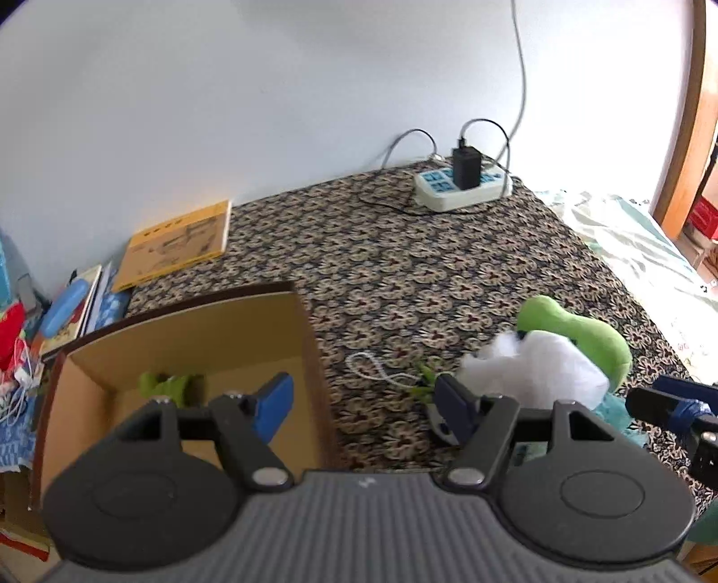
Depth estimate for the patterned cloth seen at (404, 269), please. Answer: 461 mm
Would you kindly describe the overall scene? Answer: A surface covered with a dark floral-patterned cloth stands against a pale wall, with a box on the left and several soft-looking items on the right. Cables run near the wall, and dark gripper parts fill the bottom of the view.
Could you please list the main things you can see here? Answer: I can see a brown box, a patterned cloth, a white power strip with a black plug, some soft-looking green and white items, a yellow-orange book or folder, cables and dark gripper parts.
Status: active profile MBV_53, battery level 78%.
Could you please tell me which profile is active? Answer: Profile MBV_53.
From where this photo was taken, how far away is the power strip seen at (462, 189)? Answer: 525 mm
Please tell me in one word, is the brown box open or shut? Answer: Open
